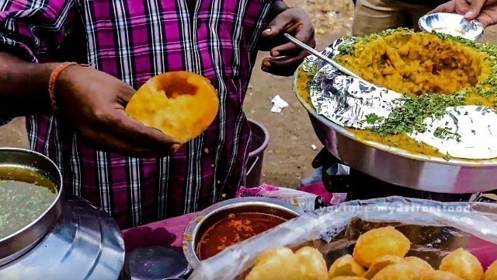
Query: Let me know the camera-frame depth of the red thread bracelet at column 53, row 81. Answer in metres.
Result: 0.913 metres.
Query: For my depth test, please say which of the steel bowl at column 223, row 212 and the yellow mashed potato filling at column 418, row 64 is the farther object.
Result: The yellow mashed potato filling.
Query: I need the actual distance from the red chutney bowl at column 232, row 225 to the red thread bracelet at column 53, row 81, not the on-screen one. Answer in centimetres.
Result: 29.4 centimetres.
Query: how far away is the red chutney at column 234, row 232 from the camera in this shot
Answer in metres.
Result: 0.992 metres.
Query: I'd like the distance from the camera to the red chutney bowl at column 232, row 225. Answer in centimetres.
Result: 99.9 centimetres.
